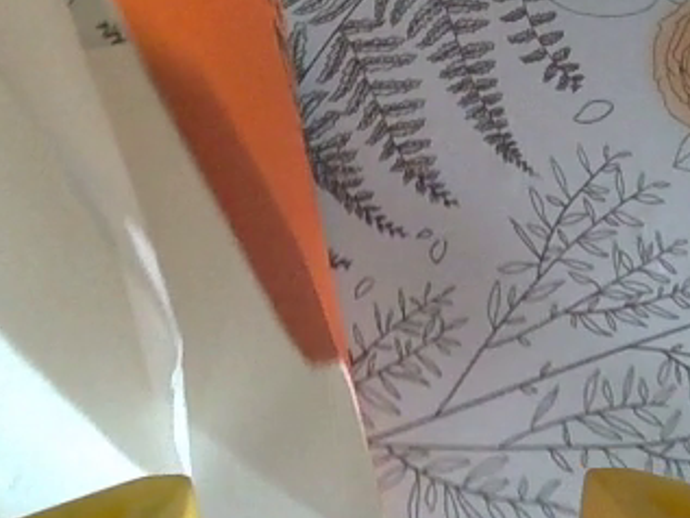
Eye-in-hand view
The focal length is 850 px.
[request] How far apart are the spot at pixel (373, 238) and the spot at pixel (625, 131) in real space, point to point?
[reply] roughly 6.0 cm
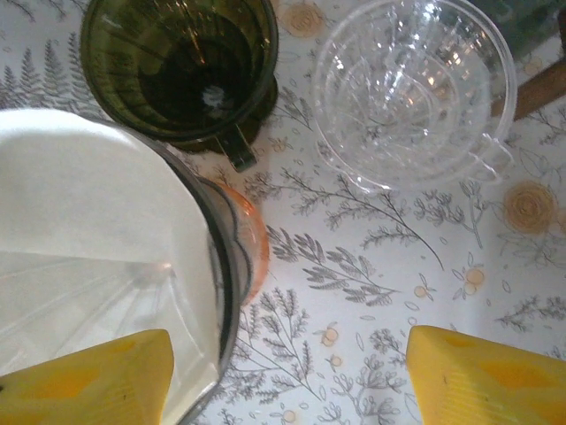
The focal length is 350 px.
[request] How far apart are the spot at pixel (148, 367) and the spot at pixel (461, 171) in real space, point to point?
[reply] roughly 17.3 cm
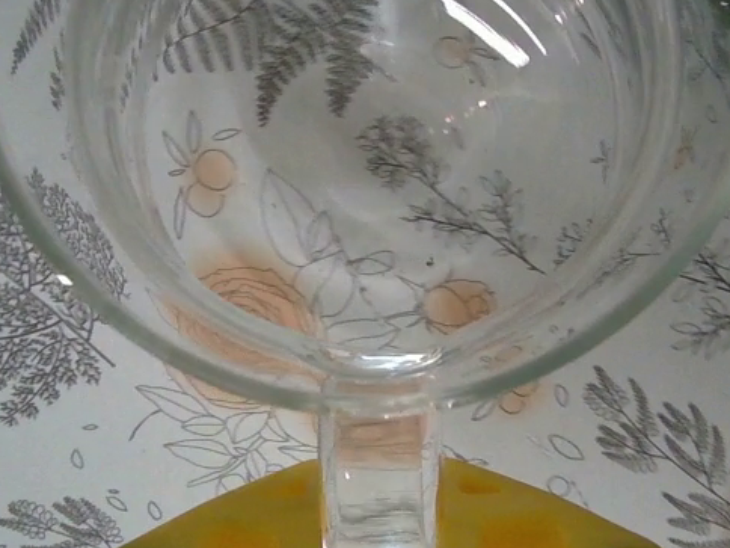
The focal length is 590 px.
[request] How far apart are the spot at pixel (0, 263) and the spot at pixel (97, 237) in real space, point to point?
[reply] roughly 2.6 cm
